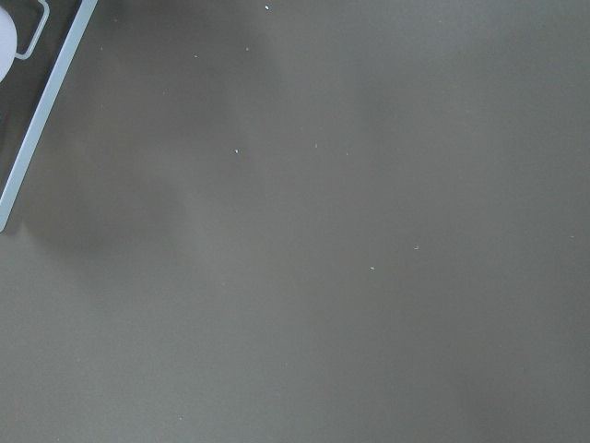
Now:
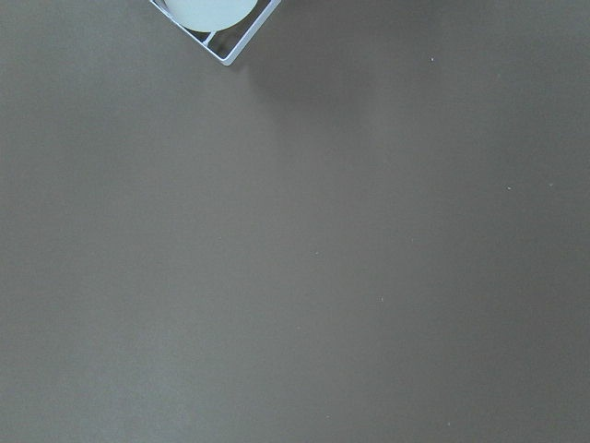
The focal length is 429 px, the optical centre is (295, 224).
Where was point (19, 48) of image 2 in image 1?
out of view
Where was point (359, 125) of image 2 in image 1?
[181, 251]
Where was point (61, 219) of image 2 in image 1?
out of view
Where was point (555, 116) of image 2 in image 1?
[396, 172]
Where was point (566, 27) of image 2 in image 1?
[373, 70]
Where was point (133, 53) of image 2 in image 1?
out of view
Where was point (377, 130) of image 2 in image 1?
[203, 251]
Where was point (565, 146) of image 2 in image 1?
[419, 201]
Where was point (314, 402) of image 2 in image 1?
out of view
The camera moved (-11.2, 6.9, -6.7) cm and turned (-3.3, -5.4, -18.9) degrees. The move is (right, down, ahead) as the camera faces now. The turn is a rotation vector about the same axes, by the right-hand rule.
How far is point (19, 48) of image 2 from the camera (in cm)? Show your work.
Match in image 1: out of view, so can't triangulate
Depth ≈ 41.8 cm
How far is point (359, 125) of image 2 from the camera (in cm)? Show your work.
Match in image 1: (181, 251)
Lens distortion: small
With the camera's turn undone = (181, 251) rotated by (3.3, 5.4, 18.9) degrees = (224, 195)
Parallax in x = 224 − 359 = -135 px
Pixels from centre = 224 − 295 = -71 px
Depth = (focal length × move right − pixels from centre × move ahead) ÷ parallax = (429 × (-11.2) − (-71) × (-6.7)) ÷ (-135) = (-4804.8 − 475.7) ÷ (-135) = -5280.5 ÷ (-135) = 39.1 cm
